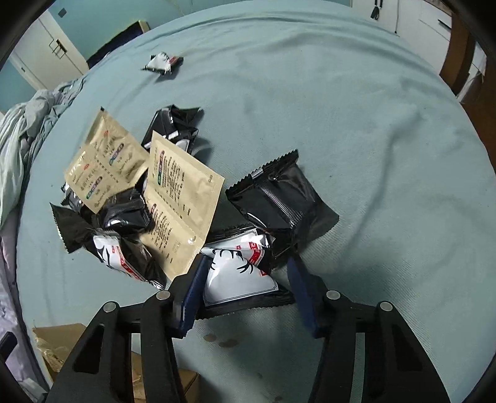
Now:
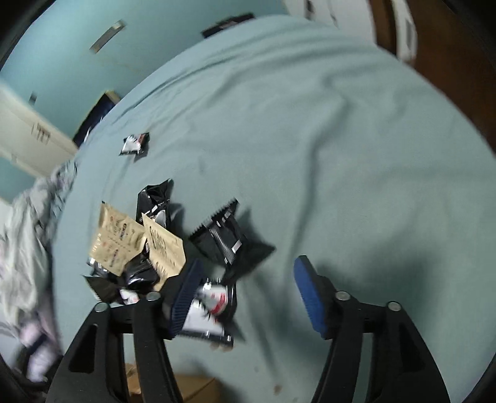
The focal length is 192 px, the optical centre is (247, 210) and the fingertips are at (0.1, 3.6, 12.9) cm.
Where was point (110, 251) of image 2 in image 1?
[91, 177]
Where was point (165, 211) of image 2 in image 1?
[188, 142]
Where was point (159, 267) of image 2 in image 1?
[157, 211]
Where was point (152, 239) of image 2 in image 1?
[158, 170]
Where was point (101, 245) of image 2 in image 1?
[82, 167]
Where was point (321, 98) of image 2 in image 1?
[397, 96]
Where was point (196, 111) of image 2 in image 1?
[251, 51]
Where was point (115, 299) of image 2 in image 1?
[83, 242]
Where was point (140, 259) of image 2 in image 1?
[130, 194]
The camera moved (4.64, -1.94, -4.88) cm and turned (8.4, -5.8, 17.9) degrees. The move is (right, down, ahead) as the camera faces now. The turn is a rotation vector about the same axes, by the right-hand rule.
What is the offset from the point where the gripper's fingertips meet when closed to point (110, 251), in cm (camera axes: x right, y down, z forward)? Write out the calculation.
In image 1: (91, 177)
Lens distortion: too large to triangulate
Depth ≈ 19.9 cm
Right of the camera ≈ -17.9 cm
Down from the camera ≈ 5.4 cm
Offset = (right, down, depth) - fingertips = (-17.9, 5.4, 19.9) - (0.1, 3.6, 12.9) = (-18.0, 1.8, 7.0) cm
Would closing now pinch that exact spot? no
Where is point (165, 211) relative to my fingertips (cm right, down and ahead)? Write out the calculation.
In image 1: (188, 142)
Lens distortion: small
Without the rotation = (188, 142) rotated by (-8.4, 5.8, -17.9) degrees = (197, 190)
Shift in x = 197 - 165 = 32 px
Pixels from centre = 197 - 247 = -50 px
Depth = (focal length * move right - pixels from centre * move ahead) / shift = (192 * 4.64 - (-50) * (-4.88)) / 32 = (890.88 - 244) / 32 = 646.88 / 32 = 20.2 cm
Right of the camera ≈ -9.2 cm
Down from the camera ≈ 0.2 cm
Offset = (right, down, depth) - fingertips = (-9.2, 0.2, 20.2) - (0.1, 3.6, 12.9) = (-9.3, -3.4, 7.3) cm
Would closing now pinch that exact spot? no
